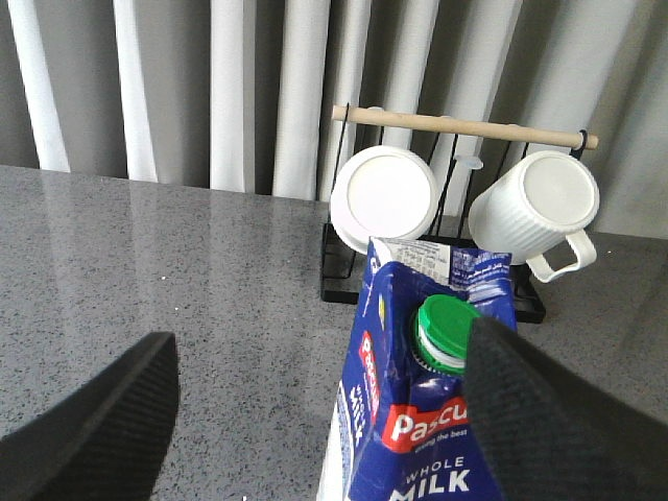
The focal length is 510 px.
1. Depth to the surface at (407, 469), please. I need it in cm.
20.1 cm
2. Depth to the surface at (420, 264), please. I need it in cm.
22.5 cm
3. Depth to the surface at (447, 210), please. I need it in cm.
65.1 cm
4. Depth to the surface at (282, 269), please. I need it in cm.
54.1 cm
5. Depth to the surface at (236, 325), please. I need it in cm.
46.3 cm
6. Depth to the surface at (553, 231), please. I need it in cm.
42.0 cm
